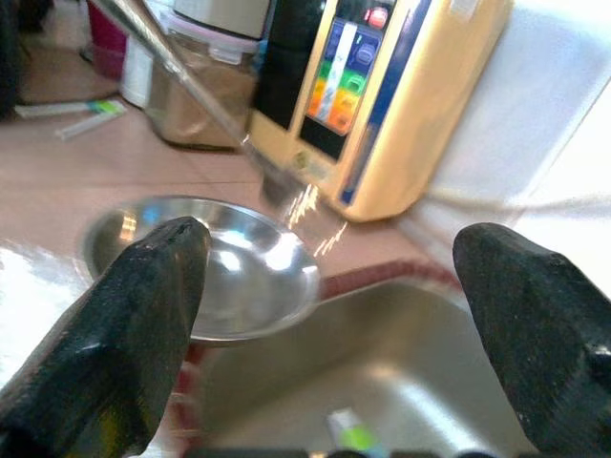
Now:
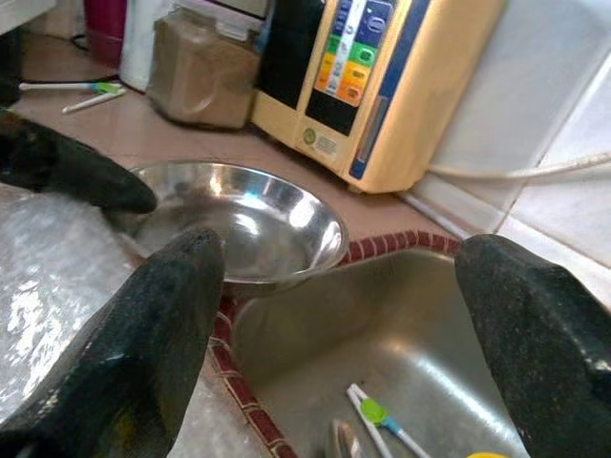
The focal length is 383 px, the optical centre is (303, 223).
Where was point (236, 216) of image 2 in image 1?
[216, 252]
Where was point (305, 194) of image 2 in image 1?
[284, 231]
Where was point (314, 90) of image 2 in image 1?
[305, 115]
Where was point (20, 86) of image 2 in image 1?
[19, 112]
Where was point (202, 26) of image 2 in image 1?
[196, 51]
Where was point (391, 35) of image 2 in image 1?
[380, 66]
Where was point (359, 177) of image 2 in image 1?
[348, 205]
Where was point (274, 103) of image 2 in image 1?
[268, 125]
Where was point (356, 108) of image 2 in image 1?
[344, 137]
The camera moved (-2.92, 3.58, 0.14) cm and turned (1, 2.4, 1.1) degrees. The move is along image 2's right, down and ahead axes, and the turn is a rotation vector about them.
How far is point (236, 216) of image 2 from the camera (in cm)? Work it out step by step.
Match in image 1: (216, 252)
Lens distortion: small
With the camera's turn undone = (216, 252) rotated by (-1, -2.4, -1.1) degrees = (199, 261)
Parallax in y = 261 - 216 = 45 px
Pixels from centre = 261 - 223 = 38 px
Depth = (focal length * move down - pixels from centre * move ahead) / parallax = (383 * 3.58 - 38 * 0.14) / 45 = (1371.14 - 5.32) / 45 = 1365.82 / 45 = 30.4 cm
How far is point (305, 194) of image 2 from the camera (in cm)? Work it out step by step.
Match in image 1: (284, 231)
Lens distortion: small
With the camera's turn undone = (284, 231) rotated by (-1, -2.4, -1.1) degrees = (268, 238)
Parallax in y = 238 - 194 = 44 px
Pixels from centre = 238 - 223 = 15 px
Depth = (focal length * move down - pixels from centre * move ahead) / parallax = (383 * 3.58 - 15 * 0.14) / 44 = (1371.14 - 2.1) / 44 = 1369.04 / 44 = 31.1 cm
